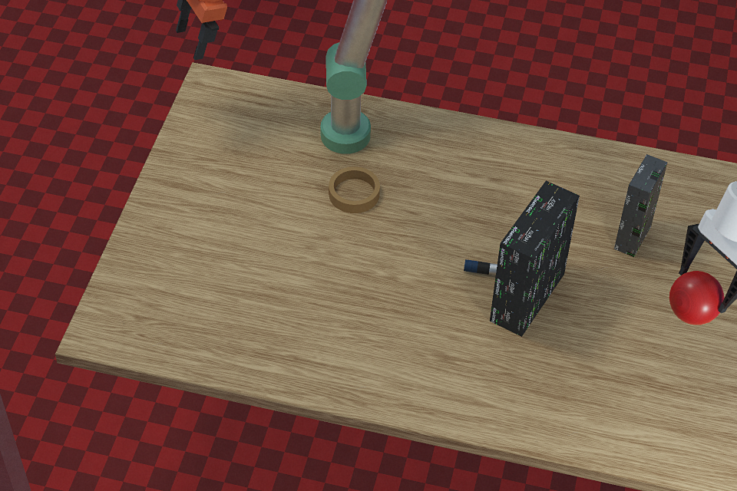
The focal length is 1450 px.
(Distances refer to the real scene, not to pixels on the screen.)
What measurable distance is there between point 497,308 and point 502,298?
0.113 ft

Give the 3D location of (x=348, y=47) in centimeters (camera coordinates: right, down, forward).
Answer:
(-3.5, -35.1, 258.1)

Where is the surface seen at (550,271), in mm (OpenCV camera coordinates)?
(310, 45, 2477)

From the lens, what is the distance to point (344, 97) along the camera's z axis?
104.49 inches

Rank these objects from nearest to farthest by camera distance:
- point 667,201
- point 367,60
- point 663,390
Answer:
1. point 663,390
2. point 667,201
3. point 367,60

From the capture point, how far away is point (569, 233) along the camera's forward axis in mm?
2476

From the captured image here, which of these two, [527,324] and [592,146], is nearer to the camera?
[527,324]

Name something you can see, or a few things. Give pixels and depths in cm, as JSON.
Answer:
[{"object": "battery", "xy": [480, 267], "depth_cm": 256.7}]

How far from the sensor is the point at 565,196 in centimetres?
241.9

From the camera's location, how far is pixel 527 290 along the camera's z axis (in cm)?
239.8

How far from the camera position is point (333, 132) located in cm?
275.0

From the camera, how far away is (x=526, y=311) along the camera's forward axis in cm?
243.9

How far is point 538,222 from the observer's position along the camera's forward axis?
2380 millimetres

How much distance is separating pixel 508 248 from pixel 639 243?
0.361 meters

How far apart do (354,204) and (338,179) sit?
76 millimetres

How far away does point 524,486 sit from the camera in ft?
11.062

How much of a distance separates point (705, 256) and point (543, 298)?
1.080ft

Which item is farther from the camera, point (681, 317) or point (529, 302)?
point (529, 302)
